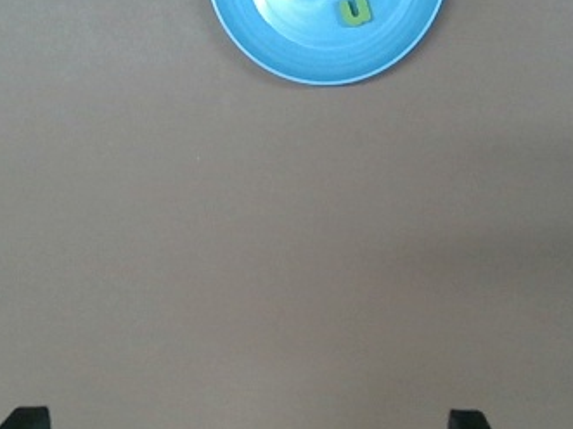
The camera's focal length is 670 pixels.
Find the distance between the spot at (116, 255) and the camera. 0.632 m.
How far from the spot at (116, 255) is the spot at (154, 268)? 0.038 m.
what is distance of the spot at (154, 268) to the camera 0.632 m.
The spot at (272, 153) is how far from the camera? 0.601 m.
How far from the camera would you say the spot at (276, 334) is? 0.636 m.
